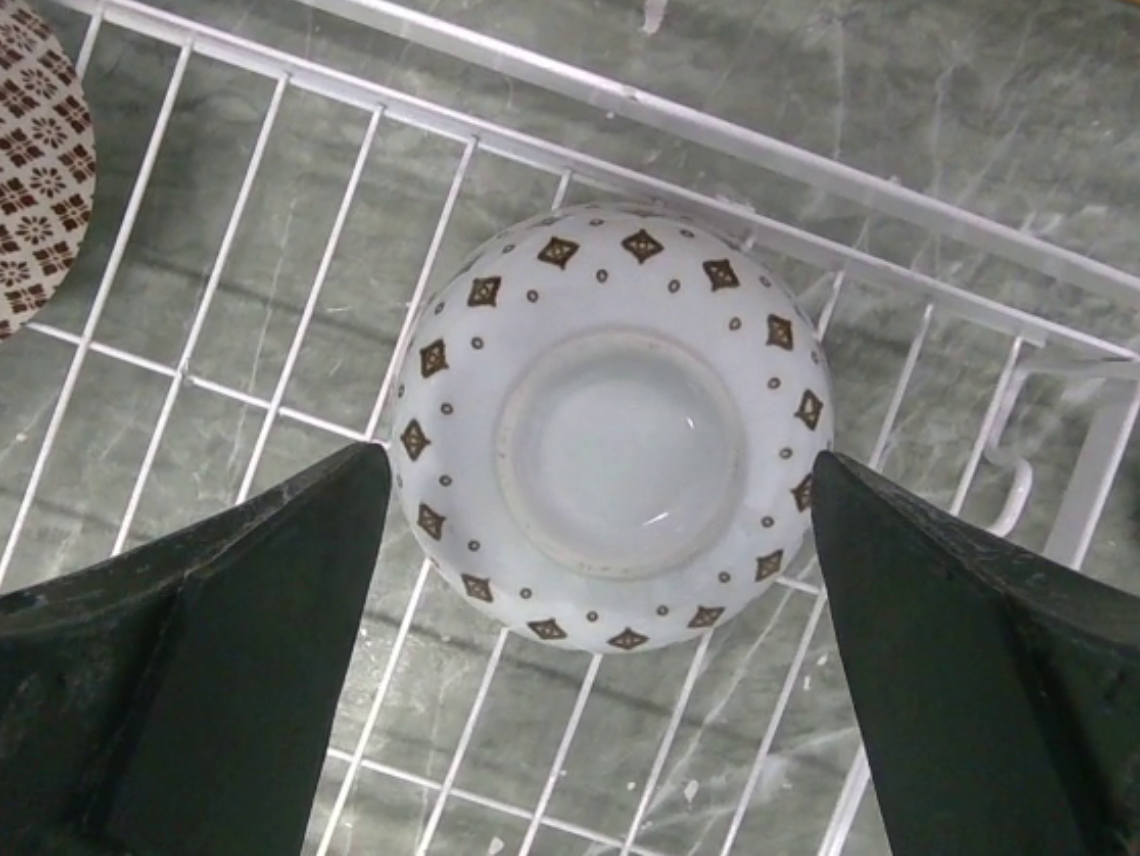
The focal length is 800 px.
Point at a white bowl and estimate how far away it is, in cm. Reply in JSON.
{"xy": [613, 415], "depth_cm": 15.8}
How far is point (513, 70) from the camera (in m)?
0.157
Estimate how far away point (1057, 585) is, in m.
0.088
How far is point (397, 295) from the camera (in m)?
0.257
